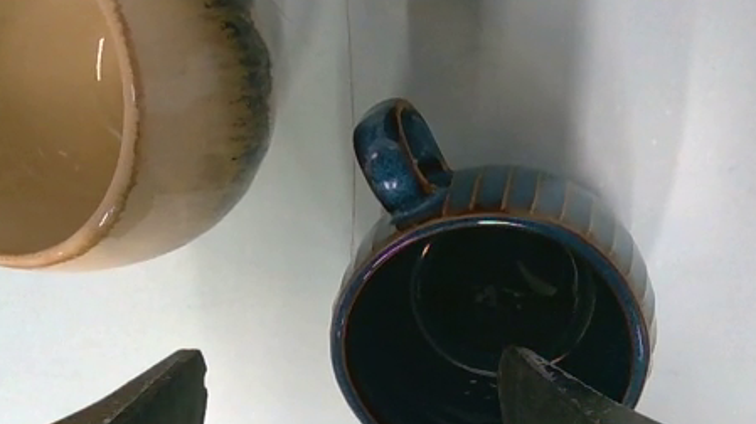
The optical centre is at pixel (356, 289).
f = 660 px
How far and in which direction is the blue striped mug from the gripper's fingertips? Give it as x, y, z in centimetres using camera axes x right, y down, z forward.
4.2, -2.6, 6.1
